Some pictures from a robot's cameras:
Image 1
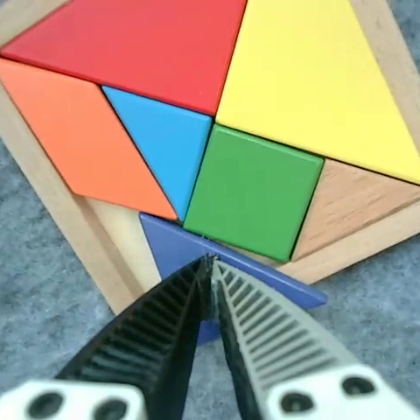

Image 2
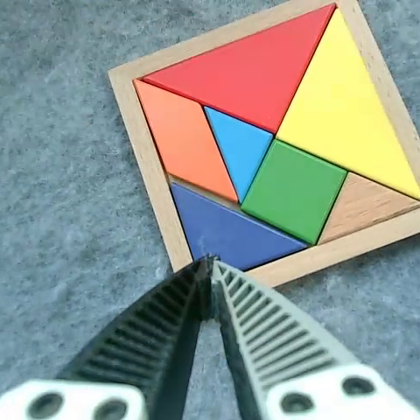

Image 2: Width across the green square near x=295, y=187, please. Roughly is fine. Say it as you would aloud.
four centimetres

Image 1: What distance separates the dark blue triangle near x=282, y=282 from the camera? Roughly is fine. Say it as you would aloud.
thirteen centimetres

